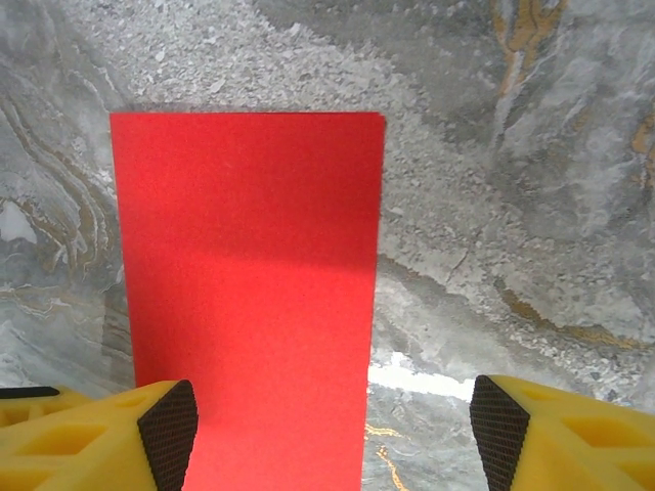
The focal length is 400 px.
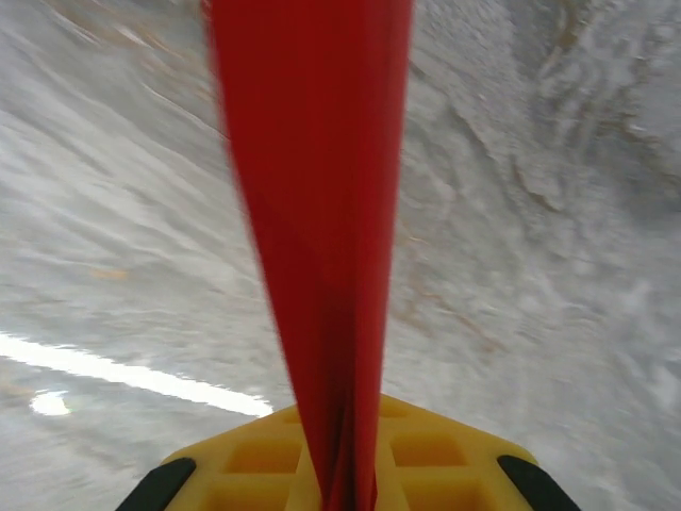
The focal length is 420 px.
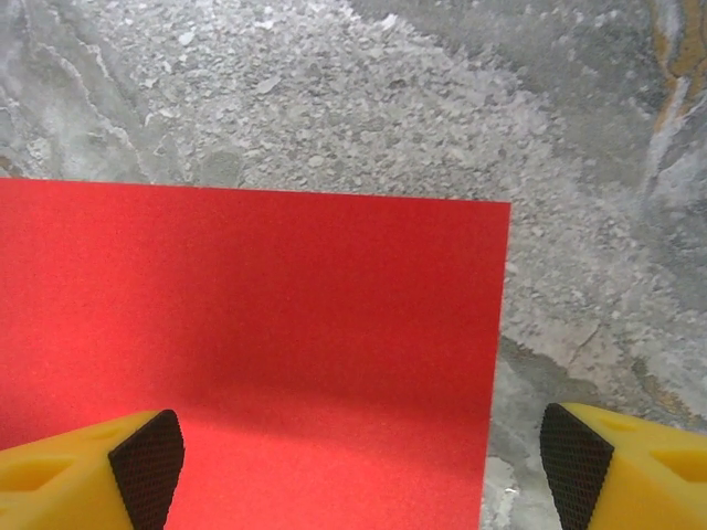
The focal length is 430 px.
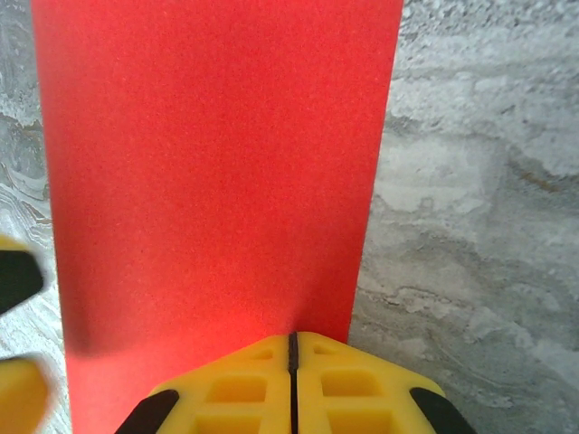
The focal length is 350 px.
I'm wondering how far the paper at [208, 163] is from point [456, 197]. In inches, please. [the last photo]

Just about 2.6 inches.

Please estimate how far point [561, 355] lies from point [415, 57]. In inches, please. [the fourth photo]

approx 2.4 inches

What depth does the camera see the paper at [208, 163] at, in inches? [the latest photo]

3.9 inches or so.

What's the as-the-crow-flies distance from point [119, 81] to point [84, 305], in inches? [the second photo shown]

Around 3.4 inches, point to point.

